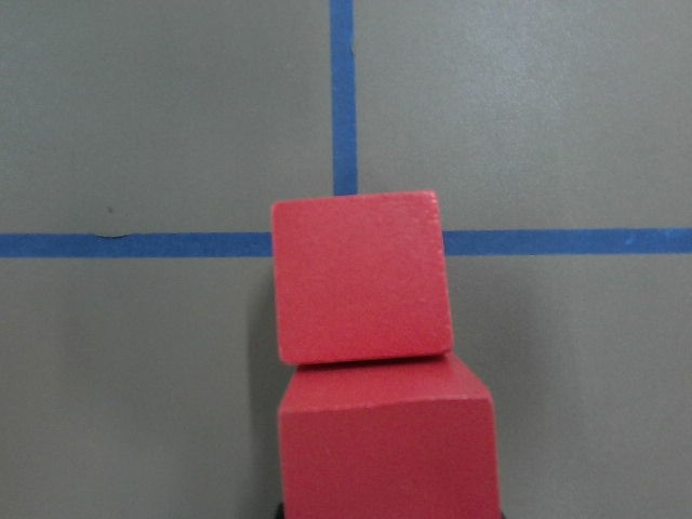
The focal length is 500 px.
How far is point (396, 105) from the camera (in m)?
0.207
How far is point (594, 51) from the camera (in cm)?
20.6
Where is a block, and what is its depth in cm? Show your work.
Pixel: (361, 275)
Endpoints: (275, 284), (444, 271)
Size in pixels = sqrt((444 - 275)**2 + (284 - 271)**2) = 169 px
Actual size ~ 5.1 cm
Distance = focal length * actual size / size in pixels = 500 * 5.1 / 169 = 15.1 cm
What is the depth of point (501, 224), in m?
0.198
